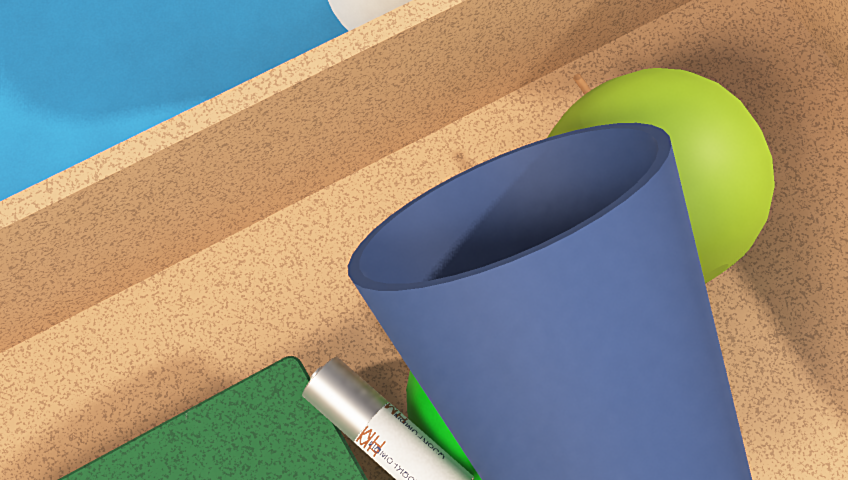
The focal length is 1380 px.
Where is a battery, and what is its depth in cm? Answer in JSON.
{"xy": [378, 426], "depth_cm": 36.6}
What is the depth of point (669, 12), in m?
0.472
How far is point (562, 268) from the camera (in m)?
0.281
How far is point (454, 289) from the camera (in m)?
0.284
